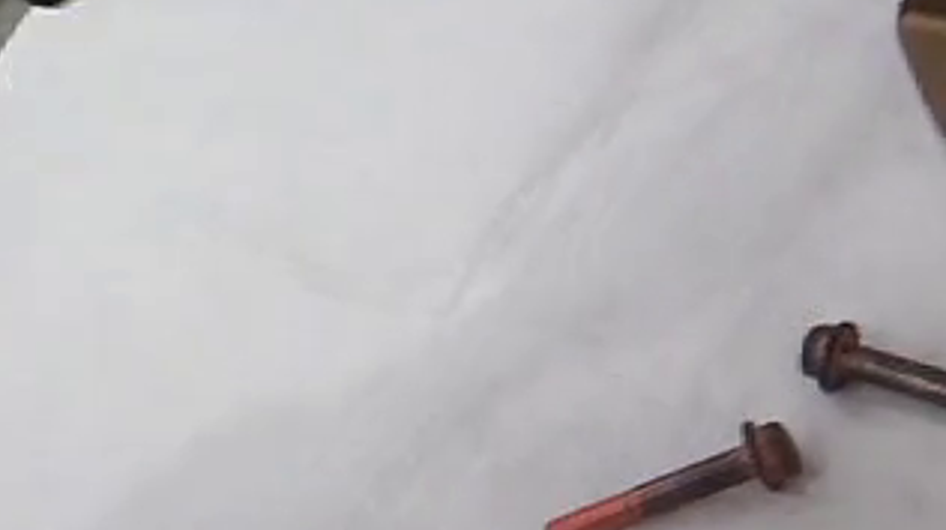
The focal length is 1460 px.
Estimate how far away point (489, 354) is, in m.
0.496
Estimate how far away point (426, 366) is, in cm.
51.0
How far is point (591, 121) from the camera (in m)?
0.529
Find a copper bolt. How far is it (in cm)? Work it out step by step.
Pixel: (767, 456)
Edges: (571, 512), (795, 447)
Size in the image = √((795 - 571)² + (512 - 447)²) = 233 px
Physical size ≈ 6.7 cm
Depth = focal length · physical size / size in the image = 1460 · 6.7 / 233 = 42.0 cm
